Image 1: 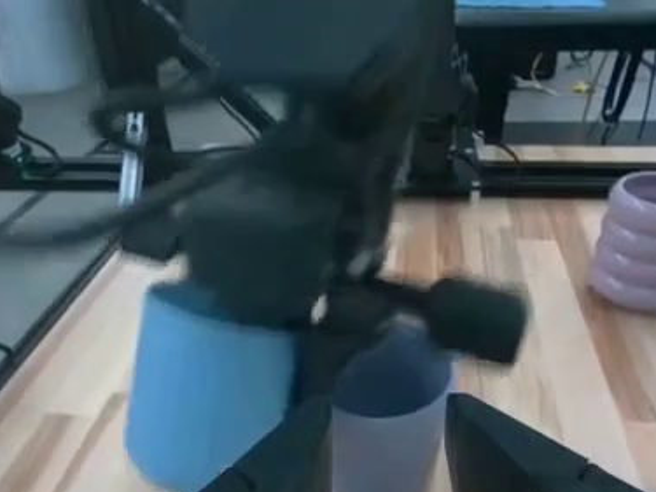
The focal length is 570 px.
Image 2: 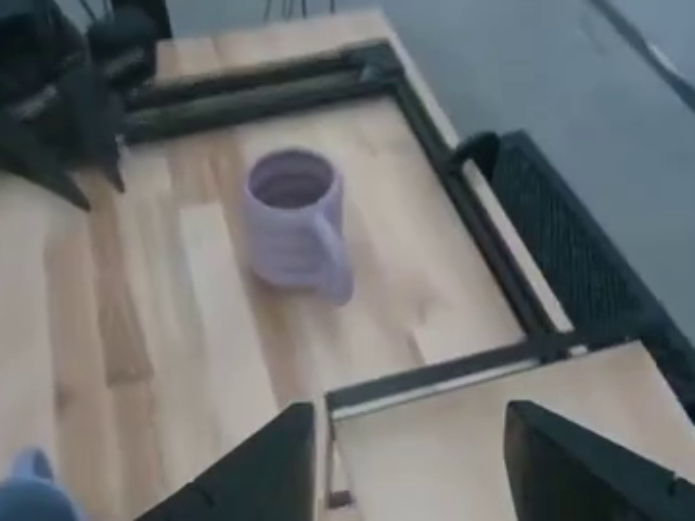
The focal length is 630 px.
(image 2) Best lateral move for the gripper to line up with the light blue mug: left.
